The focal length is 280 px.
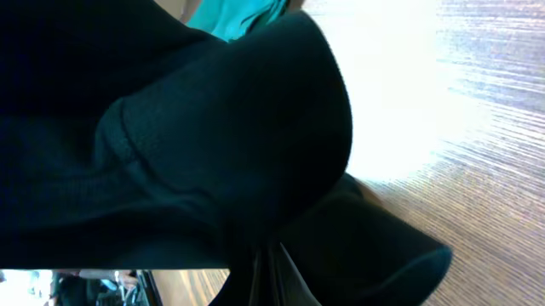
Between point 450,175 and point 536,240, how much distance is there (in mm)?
64

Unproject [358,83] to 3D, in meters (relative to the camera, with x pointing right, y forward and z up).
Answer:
(0.098, 0.302, 0.075)

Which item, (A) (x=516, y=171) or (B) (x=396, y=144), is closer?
(A) (x=516, y=171)

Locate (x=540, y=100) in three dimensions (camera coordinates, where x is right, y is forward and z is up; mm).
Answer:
(189, 191, 36)

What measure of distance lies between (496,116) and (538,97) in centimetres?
2.5

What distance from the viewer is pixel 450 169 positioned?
0.222 m

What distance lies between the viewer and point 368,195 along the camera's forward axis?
269 mm

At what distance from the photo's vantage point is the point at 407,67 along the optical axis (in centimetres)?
26.6

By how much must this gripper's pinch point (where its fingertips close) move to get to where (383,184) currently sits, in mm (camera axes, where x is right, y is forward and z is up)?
(107, 165, 5)

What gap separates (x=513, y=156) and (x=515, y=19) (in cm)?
10.8

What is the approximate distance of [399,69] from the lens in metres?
0.271

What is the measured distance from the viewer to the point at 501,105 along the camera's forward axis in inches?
8.11

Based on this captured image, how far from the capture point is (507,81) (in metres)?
0.206

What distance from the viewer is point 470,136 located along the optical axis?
0.217 metres

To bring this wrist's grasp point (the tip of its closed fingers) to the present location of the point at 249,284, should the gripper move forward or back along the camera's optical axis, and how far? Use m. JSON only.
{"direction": "back", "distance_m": 0.032}

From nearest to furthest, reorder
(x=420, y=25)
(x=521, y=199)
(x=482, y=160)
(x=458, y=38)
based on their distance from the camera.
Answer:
1. (x=521, y=199)
2. (x=482, y=160)
3. (x=458, y=38)
4. (x=420, y=25)

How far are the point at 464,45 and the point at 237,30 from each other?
329 millimetres

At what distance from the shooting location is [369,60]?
300 millimetres

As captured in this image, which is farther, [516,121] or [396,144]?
[396,144]

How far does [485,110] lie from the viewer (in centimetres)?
21.3

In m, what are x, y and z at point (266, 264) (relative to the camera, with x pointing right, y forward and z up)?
(-0.001, 0.077, -0.032)

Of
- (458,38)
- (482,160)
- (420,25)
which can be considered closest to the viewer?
(482,160)

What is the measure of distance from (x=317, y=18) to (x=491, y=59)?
0.721ft

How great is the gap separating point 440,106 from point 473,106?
0.023m

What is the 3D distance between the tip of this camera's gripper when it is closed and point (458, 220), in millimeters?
187

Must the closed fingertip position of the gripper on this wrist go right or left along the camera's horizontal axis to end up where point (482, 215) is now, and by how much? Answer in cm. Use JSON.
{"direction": "right", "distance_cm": 15.7}

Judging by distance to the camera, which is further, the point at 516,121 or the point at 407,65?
the point at 407,65
